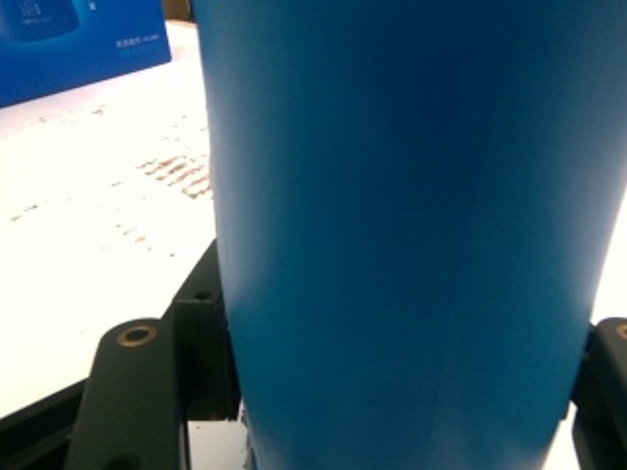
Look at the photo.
<question>Of the blue bottle seen at (418, 226) and the spot at pixel (42, 65), which has the smaller depth?
A. the blue bottle seen at (418, 226)
B. the spot at pixel (42, 65)</question>
<answer>A.</answer>
<question>Calculate the distance from the spot at pixel (4, 116) to the blue bottle seen at (418, 226).
A. 96.1 centimetres
B. 50.4 centimetres</question>
<answer>B.</answer>
<question>Is the spot at pixel (191, 108) nearer to the camera than the spot at pixel (600, 110), or the other way round?
A. the spot at pixel (191, 108)
B. the spot at pixel (600, 110)</question>
<answer>B.</answer>
<question>camera distance: the spot at pixel (18, 218) less than the spot at pixel (4, 116)?
A. Yes
B. No</question>
<answer>A.</answer>
<question>depth from camera for the spot at pixel (582, 247)
A. 0.6 centimetres
B. 1.3 centimetres
C. 2.5 centimetres
D. 5.0 centimetres</question>
<answer>D.</answer>
